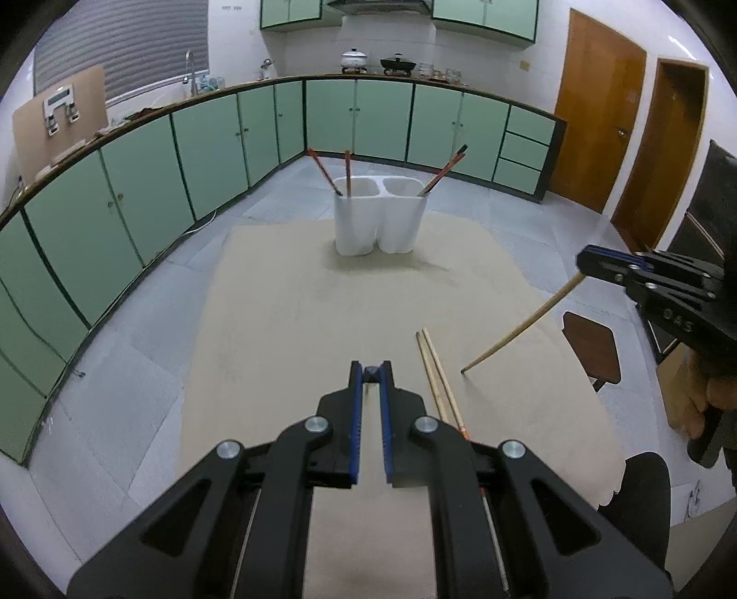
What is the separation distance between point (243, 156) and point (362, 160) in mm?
1068

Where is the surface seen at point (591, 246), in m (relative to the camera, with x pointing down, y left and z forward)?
(-0.041, -0.161, 0.157)

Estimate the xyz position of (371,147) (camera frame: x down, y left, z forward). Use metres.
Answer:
(-1.301, -0.016, 2.133)

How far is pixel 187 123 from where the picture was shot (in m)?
1.024

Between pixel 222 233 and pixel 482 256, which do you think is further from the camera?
pixel 222 233

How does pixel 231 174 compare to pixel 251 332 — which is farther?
pixel 231 174

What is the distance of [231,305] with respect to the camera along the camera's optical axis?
0.398 meters

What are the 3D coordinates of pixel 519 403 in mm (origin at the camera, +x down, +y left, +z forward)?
(131, -194, 315)

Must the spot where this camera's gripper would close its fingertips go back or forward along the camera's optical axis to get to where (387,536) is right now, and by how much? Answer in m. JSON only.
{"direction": "forward", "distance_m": 0.078}

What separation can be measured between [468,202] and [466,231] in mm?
1440

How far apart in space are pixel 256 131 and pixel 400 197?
1749mm

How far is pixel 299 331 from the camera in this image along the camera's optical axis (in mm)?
375

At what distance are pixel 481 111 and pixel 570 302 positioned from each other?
1.496 m

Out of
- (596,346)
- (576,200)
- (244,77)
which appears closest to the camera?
(596,346)

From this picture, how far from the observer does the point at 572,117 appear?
1669mm

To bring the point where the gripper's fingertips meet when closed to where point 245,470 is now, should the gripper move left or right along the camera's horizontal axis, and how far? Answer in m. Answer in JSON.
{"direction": "left", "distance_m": 0.035}

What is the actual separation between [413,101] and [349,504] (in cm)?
232.4

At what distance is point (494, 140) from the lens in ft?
5.762

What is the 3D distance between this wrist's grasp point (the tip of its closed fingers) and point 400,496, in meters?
0.199

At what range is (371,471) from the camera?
0.258m

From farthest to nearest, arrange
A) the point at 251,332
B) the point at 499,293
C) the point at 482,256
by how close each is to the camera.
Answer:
the point at 482,256 → the point at 499,293 → the point at 251,332

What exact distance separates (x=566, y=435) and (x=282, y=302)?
0.446 metres

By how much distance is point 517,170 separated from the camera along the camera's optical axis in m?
1.855

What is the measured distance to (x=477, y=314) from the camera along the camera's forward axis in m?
0.416

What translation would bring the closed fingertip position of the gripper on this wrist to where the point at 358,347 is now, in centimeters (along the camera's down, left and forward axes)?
(2.4, 1.5, 23.4)

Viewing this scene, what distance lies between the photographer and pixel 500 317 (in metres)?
0.414
